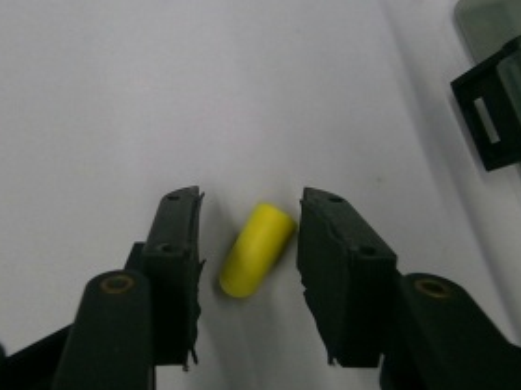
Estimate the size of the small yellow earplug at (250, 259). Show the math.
Actual size ≈ 2.4 cm
Opposite edges: (231, 293), (279, 210)
Size in the image = √((279 − 231)² + (293 − 210)²) = 96 px
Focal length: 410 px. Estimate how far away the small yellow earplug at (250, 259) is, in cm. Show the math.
Depth = focal length × actual size ÷ size in the image = 410 × 2.4 ÷ 96 = 10.2 cm
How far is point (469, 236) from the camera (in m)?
0.11
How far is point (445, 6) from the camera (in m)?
0.12
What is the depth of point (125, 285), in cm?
6.6
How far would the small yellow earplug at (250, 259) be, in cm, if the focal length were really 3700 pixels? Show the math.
Depth = focal length × actual size ÷ size in the image = 3700 × 2.4 ÷ 96 = 92.5 cm
